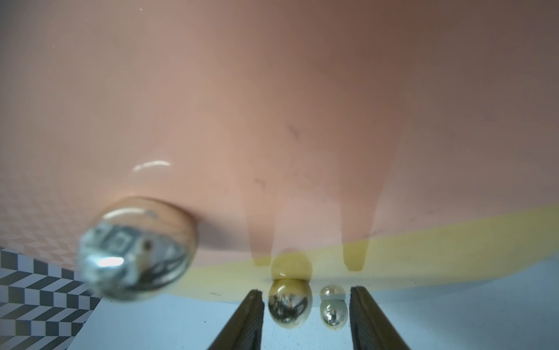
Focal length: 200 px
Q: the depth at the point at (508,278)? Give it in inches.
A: About 6.4 in
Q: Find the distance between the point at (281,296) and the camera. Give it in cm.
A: About 8.8 cm
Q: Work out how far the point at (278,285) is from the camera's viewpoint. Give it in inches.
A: About 3.6 in
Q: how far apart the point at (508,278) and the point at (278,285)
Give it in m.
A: About 0.203 m
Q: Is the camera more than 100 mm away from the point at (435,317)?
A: Yes
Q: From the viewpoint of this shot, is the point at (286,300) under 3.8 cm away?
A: No
